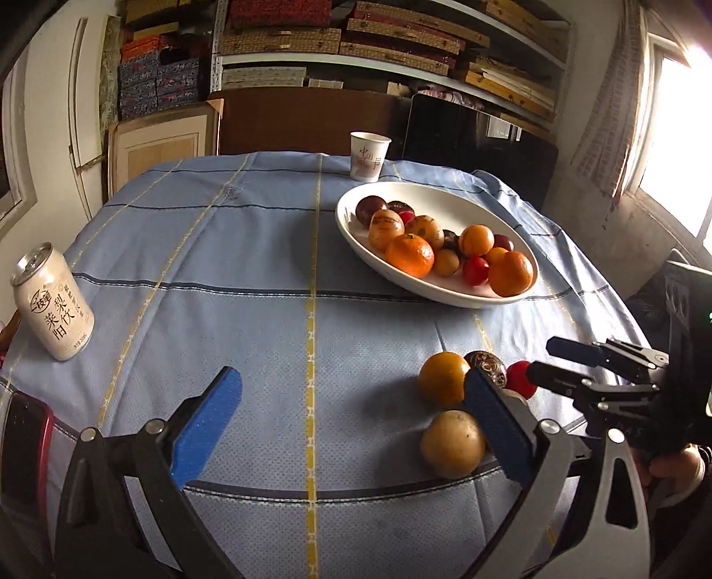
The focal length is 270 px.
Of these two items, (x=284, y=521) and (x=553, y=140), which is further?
(x=553, y=140)

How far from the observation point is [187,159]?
1.585ft

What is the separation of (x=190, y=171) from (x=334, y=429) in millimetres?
528

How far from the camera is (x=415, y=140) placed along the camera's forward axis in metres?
1.092

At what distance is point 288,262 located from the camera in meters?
0.268

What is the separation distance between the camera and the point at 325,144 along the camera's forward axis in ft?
3.752

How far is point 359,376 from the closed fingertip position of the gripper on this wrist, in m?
0.062

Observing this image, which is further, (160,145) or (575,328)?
(160,145)

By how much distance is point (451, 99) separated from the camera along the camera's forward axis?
3.472 feet

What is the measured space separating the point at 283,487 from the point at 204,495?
49 mm

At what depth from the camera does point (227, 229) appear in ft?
0.981

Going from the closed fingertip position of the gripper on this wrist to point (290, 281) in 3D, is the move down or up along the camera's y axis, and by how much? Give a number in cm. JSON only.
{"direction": "up", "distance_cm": 4.6}

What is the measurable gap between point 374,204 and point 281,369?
20.8cm

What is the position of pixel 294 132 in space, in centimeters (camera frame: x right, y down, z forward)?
(-26.4, -74.0, 108.2)

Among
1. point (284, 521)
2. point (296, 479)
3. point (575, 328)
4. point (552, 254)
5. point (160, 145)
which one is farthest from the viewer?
point (160, 145)

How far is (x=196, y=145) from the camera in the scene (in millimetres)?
955

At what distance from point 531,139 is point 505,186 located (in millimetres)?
965

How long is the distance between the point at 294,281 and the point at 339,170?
1.103 feet

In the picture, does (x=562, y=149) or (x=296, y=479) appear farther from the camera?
(x=562, y=149)

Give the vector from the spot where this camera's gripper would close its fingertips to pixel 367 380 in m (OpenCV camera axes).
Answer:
(0.011, 0.027, 0.056)

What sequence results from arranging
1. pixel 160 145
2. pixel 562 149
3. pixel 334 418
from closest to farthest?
pixel 334 418 → pixel 160 145 → pixel 562 149

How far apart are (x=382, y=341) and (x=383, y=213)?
131 millimetres

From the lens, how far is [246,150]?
1.085 m

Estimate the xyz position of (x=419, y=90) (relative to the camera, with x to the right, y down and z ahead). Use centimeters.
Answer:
(34.5, -103.7, 108.5)

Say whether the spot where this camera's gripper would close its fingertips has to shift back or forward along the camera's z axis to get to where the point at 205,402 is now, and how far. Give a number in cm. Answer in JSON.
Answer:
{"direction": "back", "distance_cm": 5.1}

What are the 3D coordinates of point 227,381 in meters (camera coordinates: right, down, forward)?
(-0.050, 0.035, 0.097)

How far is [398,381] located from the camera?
0.621 ft
